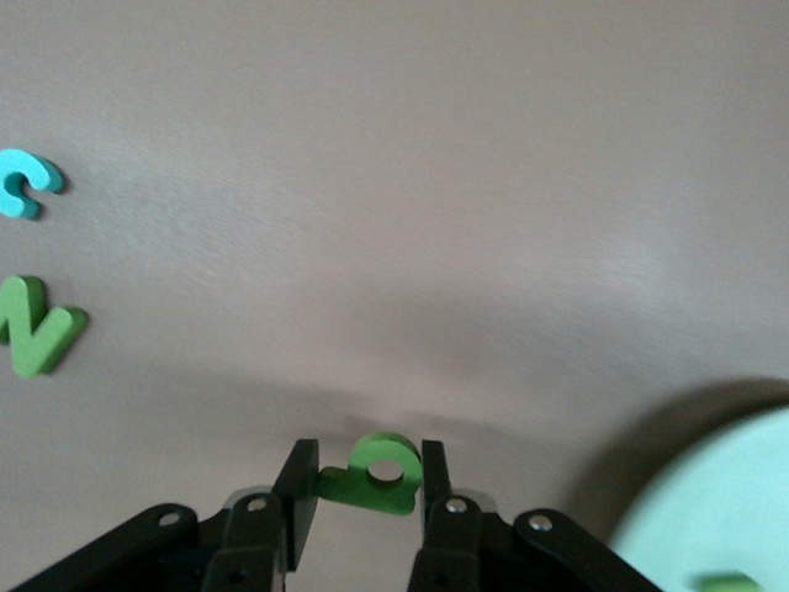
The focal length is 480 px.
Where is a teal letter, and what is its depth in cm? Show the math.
Location: (12, 163)
Edges: (32, 154), (32, 218)
Size in pixels = 218 - 154 = 64 px
Actual size ≈ 2.4 cm
Distance from the camera = focal length × actual size / size in pixels = 480 × 2.4 / 64 = 18.0 cm
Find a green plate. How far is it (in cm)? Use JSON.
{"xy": [726, 506], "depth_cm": 20.5}
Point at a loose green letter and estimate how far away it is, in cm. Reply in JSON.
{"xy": [37, 324], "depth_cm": 18.4}
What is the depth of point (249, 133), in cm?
18.8
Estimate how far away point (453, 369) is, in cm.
19.9
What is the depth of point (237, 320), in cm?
19.3
